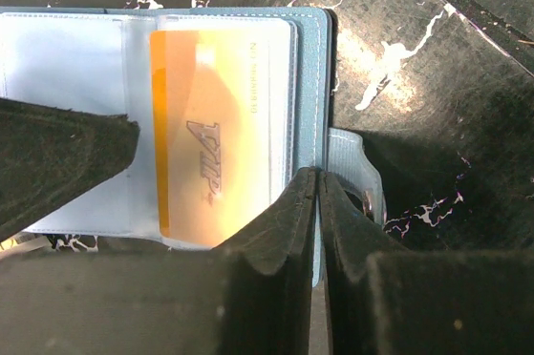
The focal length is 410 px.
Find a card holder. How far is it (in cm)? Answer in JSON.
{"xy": [75, 56], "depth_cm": 16.7}
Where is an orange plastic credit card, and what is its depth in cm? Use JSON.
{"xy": [207, 61], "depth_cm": 15.2}
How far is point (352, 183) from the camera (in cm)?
14.6
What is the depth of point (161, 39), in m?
0.158
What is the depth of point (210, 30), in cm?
15.0
